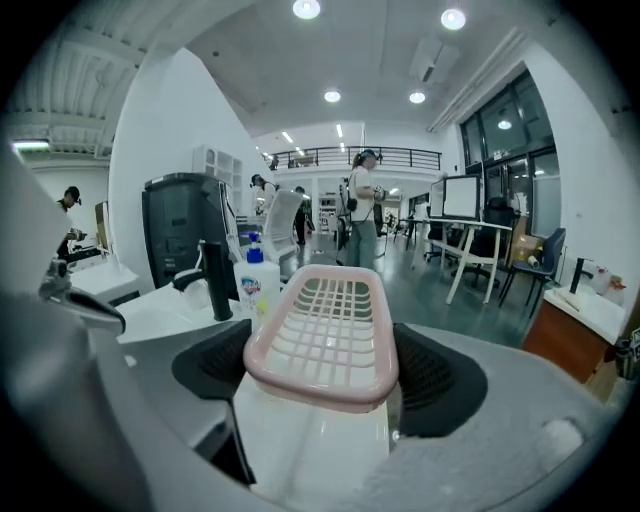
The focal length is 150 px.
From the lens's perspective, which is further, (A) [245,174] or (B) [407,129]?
(B) [407,129]

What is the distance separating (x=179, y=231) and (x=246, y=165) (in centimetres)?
278.7

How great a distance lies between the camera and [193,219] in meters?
0.820

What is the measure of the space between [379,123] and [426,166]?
2.410 meters

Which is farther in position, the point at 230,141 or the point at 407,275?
the point at 230,141

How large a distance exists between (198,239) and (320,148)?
236.55 inches

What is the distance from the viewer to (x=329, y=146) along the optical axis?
5305mm

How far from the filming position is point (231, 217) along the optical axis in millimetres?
1228

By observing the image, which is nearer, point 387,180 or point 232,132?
point 232,132

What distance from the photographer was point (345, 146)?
519.0 cm

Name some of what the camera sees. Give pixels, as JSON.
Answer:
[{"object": "tray", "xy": [326, 325]}]

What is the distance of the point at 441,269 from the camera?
189.9cm

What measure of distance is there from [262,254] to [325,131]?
678.4cm

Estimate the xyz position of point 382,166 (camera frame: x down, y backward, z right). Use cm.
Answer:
(-308.8, -473.5, 222.7)

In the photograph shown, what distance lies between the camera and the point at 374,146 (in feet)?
15.611

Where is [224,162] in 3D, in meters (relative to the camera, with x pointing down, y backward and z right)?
(-1.575, -2.140, -1.657)

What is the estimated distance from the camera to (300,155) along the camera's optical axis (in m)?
5.511

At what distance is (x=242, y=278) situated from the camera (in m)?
0.248
